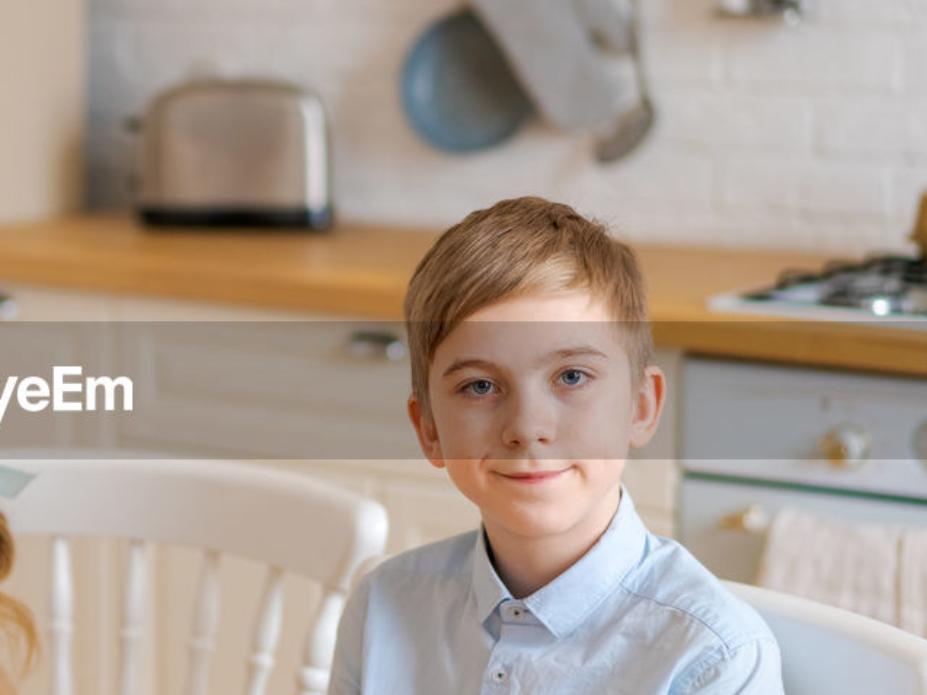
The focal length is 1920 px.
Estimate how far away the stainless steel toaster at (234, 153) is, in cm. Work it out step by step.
Endpoints: (135, 157), (329, 157)
Actual size ≈ 28.6 cm
Size in pixels = 329 - 135 = 194 px
Depth = focal length · actual size / size in pixels = 1920 · 28.6 / 194 = 283.1 cm
